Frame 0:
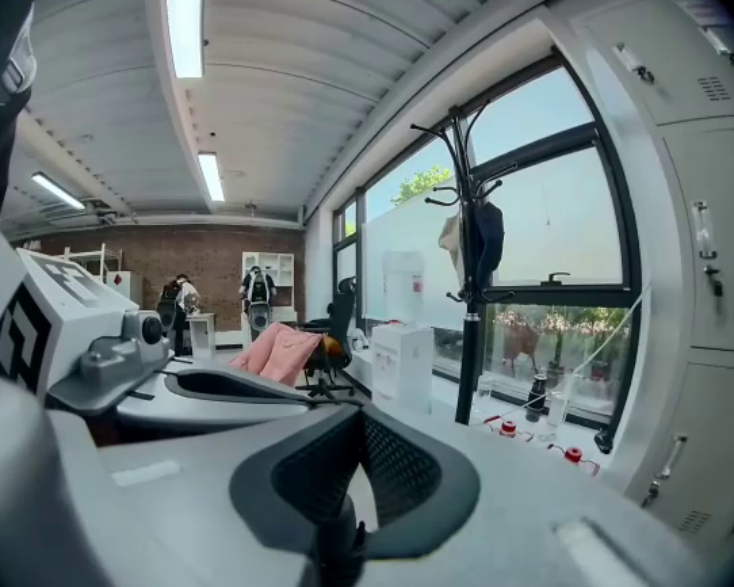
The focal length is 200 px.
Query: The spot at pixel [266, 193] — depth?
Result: 3.19 m
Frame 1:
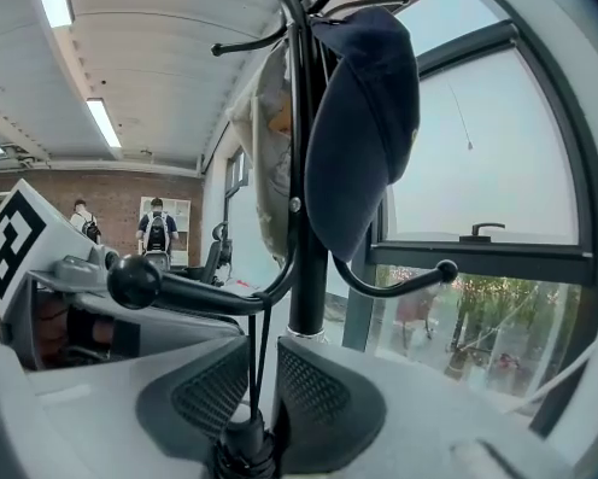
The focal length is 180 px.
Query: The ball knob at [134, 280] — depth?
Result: 0.06 m
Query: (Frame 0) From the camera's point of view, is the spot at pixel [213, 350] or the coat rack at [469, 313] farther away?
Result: the spot at pixel [213, 350]
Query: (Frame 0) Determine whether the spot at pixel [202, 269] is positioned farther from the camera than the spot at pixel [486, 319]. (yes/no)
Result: yes
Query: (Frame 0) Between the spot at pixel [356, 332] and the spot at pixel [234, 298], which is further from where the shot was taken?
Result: the spot at pixel [234, 298]
